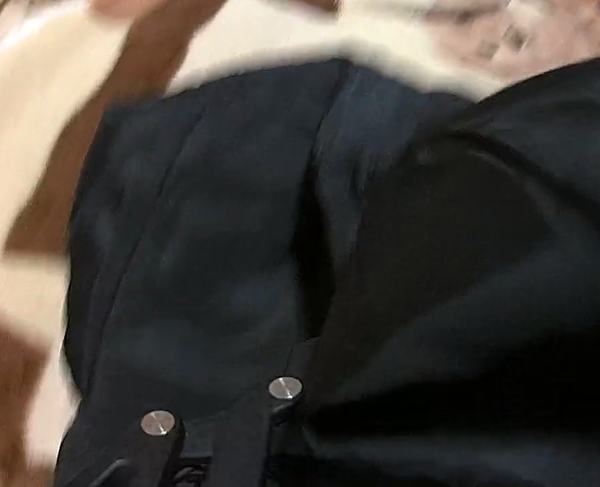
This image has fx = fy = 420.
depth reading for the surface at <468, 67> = 42 cm.
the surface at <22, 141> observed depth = 23 cm.
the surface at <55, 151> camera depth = 24 cm.
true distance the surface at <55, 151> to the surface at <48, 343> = 13 cm.
